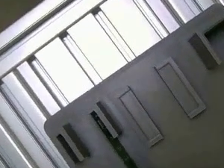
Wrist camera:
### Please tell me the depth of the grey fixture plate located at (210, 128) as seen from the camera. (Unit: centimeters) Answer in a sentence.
In camera coordinates, the grey fixture plate located at (210, 128) has a depth of 26.8cm.

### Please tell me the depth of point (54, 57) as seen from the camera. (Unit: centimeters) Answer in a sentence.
In camera coordinates, point (54, 57) has a depth of 29.2cm.

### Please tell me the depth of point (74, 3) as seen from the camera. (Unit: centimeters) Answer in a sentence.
In camera coordinates, point (74, 3) has a depth of 29.9cm.

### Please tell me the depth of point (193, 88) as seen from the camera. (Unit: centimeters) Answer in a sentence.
In camera coordinates, point (193, 88) has a depth of 27.1cm.

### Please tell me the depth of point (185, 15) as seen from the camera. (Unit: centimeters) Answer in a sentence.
In camera coordinates, point (185, 15) has a depth of 28.1cm.

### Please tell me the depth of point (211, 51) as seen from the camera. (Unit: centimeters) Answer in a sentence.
In camera coordinates, point (211, 51) has a depth of 23.4cm.

